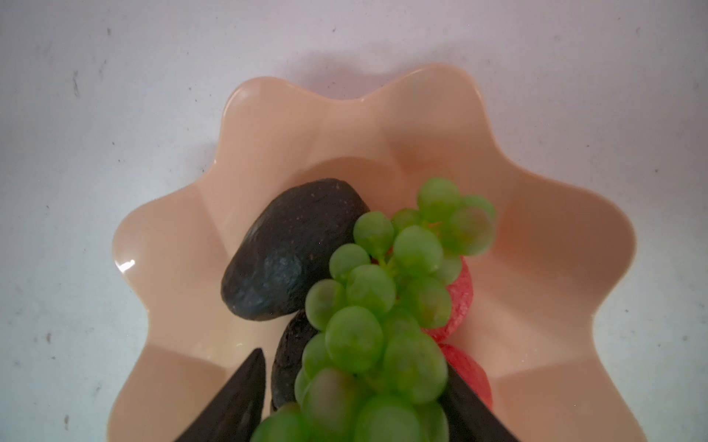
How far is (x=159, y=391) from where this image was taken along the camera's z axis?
0.140 m

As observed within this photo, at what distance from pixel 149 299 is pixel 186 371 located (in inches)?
1.84

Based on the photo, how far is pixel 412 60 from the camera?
187mm

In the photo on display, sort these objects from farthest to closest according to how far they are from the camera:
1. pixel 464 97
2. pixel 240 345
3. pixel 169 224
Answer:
pixel 240 345
pixel 169 224
pixel 464 97

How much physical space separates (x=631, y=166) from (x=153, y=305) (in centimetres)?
31.9

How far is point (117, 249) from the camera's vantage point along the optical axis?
135 millimetres

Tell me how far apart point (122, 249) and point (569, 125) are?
0.292 m

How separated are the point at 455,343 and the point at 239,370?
0.132 metres

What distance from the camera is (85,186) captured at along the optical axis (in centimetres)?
21.3

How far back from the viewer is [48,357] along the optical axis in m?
0.208

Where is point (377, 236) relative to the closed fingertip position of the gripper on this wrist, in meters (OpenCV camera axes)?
(0.017, -0.043, 0.018)

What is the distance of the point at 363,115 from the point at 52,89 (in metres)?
0.289

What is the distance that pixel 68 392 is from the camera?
0.668ft

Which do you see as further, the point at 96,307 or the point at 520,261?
the point at 96,307

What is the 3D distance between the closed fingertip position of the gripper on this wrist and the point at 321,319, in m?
0.016

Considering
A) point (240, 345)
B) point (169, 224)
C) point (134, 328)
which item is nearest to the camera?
point (169, 224)

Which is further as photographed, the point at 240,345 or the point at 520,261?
the point at 240,345

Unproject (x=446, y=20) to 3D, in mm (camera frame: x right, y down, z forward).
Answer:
(79, -141, 186)

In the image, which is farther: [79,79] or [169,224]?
[79,79]

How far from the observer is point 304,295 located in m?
0.130

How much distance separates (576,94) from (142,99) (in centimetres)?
33.7

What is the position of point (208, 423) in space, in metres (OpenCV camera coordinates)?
(-0.033, 0.048, 0.062)

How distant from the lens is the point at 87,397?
0.202 m

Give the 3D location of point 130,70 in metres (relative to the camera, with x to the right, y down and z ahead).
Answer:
(-0.182, -0.121, 0.214)

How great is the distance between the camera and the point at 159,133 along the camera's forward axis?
0.208m

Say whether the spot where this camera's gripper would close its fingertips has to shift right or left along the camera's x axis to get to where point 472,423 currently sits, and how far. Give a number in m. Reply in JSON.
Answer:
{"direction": "right", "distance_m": 0.033}

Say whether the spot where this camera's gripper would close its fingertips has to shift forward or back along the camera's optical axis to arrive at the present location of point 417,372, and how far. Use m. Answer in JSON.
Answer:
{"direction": "back", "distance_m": 0.025}
